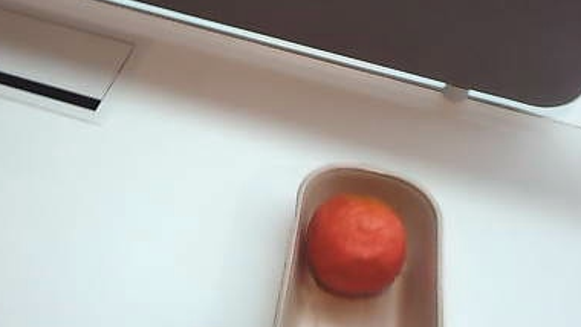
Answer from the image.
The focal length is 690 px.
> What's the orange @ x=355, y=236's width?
around 6.8 cm
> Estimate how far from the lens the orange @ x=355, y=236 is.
around 46.8 cm
